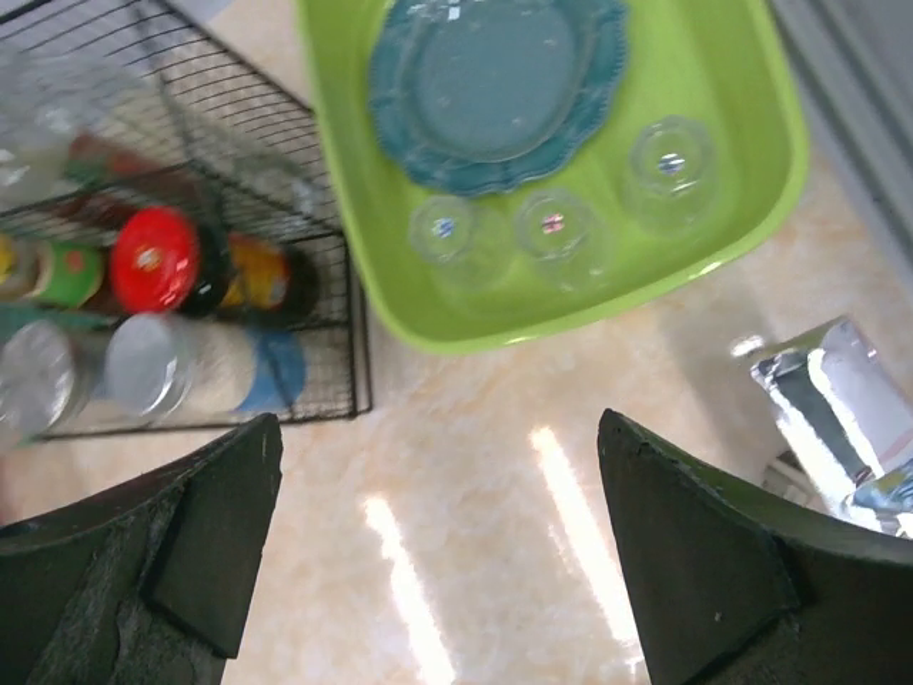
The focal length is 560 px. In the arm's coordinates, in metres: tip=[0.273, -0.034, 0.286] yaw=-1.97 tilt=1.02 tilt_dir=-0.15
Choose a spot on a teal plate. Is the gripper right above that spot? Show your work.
Teal plate: pixel (490, 89)
Going straight down, the gripper lands at: (586, 412)
Error right in the picture ≈ -0.065 m
Error up in the picture ≈ 0.246 m
Picture right, in the arm's axes = (cos(yaw), sin(yaw)) = (cos(-1.97), sin(-1.97)) = (-0.389, -0.921)
Picture up, in the arm's axes = (-sin(yaw), cos(yaw)) = (0.921, -0.389)
Move = error right · picture right + error up · picture up = -0.065 · (-0.389, -0.921) + 0.246 · (0.921, -0.389) = (0.252, -0.036) m
Goal = tip + move = (0.273, -0.034) + (0.252, -0.036) = (0.525, -0.070) m
Length of the move = √(0.252² + (-0.036)²) = 0.255 m
Lined up (within 0.02 m)? 0.255 ≥ 0.02, so no
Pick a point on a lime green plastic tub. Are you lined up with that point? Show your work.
Lime green plastic tub: pixel (708, 63)
Going straight down, the gripper lands at: (586, 412)
Error right in the picture ≈ 0.089 m
Error up in the picture ≈ 0.236 m
Picture right, in the arm's axes = (cos(yaw), sin(yaw)) = (cos(-1.97), sin(-1.97)) = (-0.389, -0.921)
Picture up, in the arm's axes = (-sin(yaw), cos(yaw)) = (0.921, -0.389)
Move = error right · picture right + error up · picture up = 0.089 · (-0.389, -0.921) + 0.236 · (0.921, -0.389) = (0.183, -0.174) m
Goal = tip + move = (0.273, -0.034) + (0.183, -0.174) = (0.456, -0.208) m
Length of the move = √(0.183² + (-0.174)²) = 0.253 m
Lined up (within 0.02 m)? 0.253 ≥ 0.02, so no
